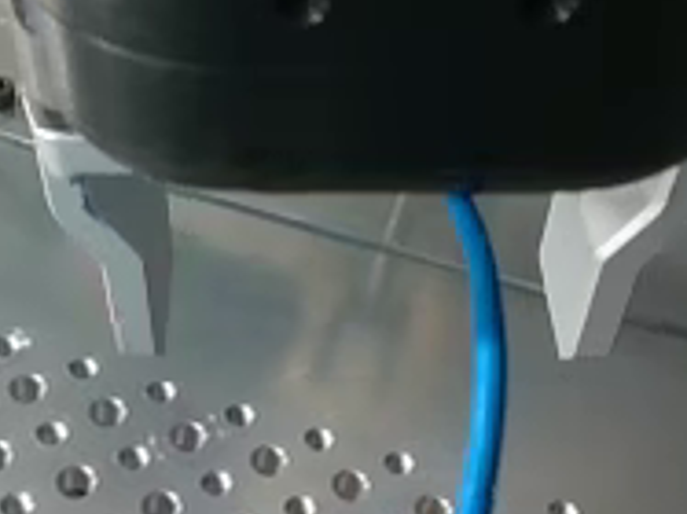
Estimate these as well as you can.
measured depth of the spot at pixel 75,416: 26.1 centimeters
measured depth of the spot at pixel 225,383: 27.7 centimeters
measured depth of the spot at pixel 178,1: 8.1 centimeters
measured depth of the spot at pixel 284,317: 29.6 centimeters
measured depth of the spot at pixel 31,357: 26.9 centimeters
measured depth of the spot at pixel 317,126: 9.1 centimeters
